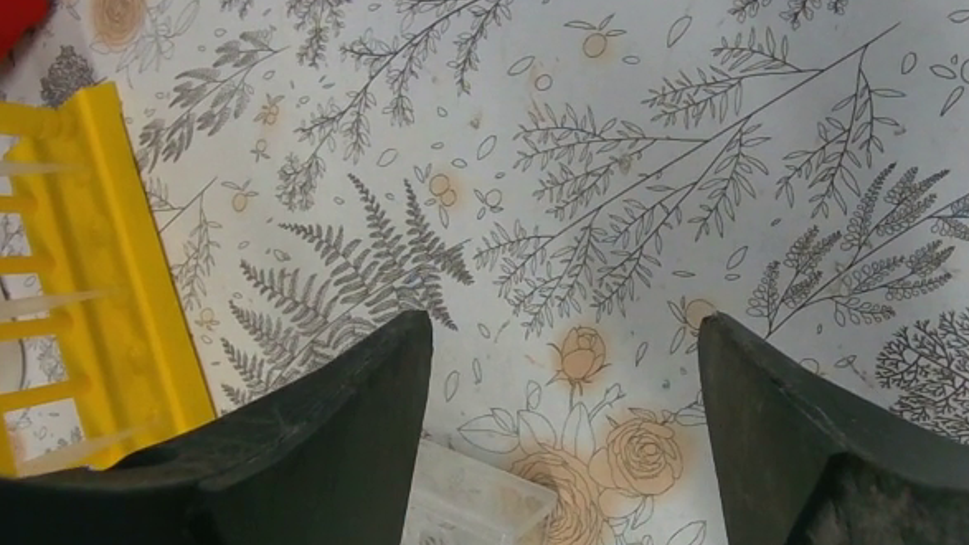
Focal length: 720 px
Q: Does the hand show up to the left of the long yellow holed rack at (136, 385) in the frame? Answer yes or no.
A: No
Q: Can you tell me if the long yellow holed rack at (136, 385) is right or left of the floral table cover at (573, 91) in this shot?
A: Left
Q: Relative to the long yellow holed rack at (136, 385), is the floral table cover at (573, 91) up or down in the image?
A: Up
